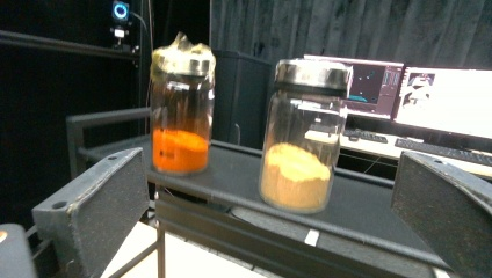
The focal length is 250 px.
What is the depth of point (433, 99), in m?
1.380
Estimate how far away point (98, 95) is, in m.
1.195
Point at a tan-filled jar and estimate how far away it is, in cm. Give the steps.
Location: (302, 139)
Edge pixels: (293, 212), (314, 62)
Span in the image = sqrt((314 - 293)**2 + (212 - 62)**2) = 151 px
Actual span ~ 10.2 cm
Depth = focal length * actual span / span in the image = 250 * 10.2 / 151 = 16.9 cm
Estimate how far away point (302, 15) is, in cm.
177.1
